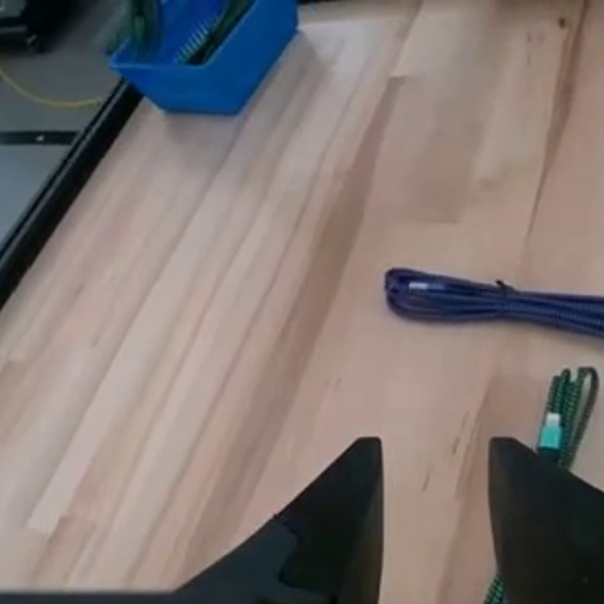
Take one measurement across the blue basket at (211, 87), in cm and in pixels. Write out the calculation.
Physical size ~ 13.5 cm
Edge pixels: (140, 92), (288, 42)
Size in the image = sqrt((288 - 140)**2 + (92 - 42)**2) = 156 px
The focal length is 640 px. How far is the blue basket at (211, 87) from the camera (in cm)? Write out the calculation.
Distance = focal length * physical size / size in the image = 640 * 13.5 / 156 = 55.4 cm
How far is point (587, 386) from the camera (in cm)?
32.3
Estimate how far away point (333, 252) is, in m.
0.427
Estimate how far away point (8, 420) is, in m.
0.429
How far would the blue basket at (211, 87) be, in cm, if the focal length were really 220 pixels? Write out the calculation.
Distance = focal length * physical size / size in the image = 220 * 13.5 / 156 = 19.0 cm
